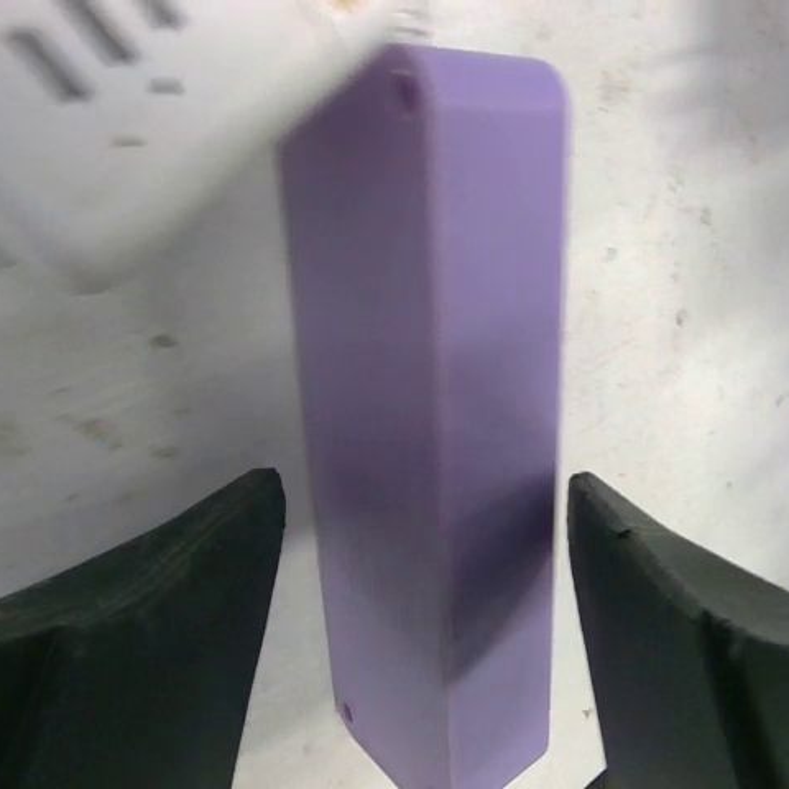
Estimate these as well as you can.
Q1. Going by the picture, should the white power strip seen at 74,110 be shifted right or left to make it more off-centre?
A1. left

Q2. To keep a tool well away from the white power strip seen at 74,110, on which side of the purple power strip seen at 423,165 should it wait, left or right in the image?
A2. right

